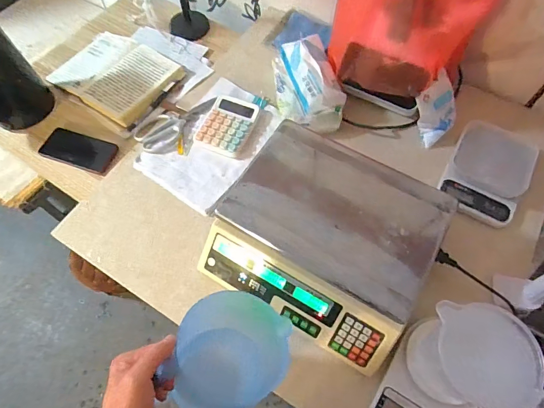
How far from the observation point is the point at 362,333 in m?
0.551

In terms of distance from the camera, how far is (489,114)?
2.926 feet

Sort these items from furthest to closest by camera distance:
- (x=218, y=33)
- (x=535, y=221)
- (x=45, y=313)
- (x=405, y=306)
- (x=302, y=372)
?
1. (x=45, y=313)
2. (x=218, y=33)
3. (x=535, y=221)
4. (x=302, y=372)
5. (x=405, y=306)

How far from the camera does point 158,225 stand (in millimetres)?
713

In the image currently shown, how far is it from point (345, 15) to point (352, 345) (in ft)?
1.991

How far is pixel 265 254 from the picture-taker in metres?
0.587

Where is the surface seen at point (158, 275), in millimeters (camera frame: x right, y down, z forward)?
(-210, 132, 673)

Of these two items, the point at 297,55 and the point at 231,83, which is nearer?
the point at 297,55

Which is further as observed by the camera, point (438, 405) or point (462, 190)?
point (462, 190)

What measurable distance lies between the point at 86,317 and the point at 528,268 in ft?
4.697

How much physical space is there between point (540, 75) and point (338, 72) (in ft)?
1.386

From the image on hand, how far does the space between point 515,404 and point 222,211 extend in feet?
1.517

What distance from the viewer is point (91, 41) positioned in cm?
98.2

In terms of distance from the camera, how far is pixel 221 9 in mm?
1111

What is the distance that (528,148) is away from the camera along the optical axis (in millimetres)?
695

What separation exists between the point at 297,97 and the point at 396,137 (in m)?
0.241

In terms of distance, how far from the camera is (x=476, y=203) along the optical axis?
0.705m

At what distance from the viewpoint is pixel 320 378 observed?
0.591m

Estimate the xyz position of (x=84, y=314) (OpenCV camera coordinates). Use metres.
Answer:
(-0.727, 0.429, 1.404)

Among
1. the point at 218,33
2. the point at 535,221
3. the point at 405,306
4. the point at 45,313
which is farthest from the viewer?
the point at 45,313

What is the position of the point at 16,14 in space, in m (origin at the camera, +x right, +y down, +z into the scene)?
(-1.084, -0.806, 1.541)

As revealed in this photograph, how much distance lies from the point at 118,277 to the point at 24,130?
1.491 ft
